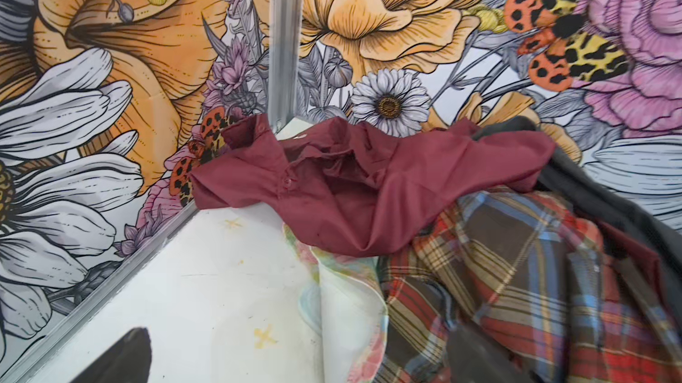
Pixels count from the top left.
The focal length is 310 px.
fingers to the cloth at 352,185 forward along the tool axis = 0.216 m
the cloth at 352,185 lateral offset from the fingertips = right by 0.057 m
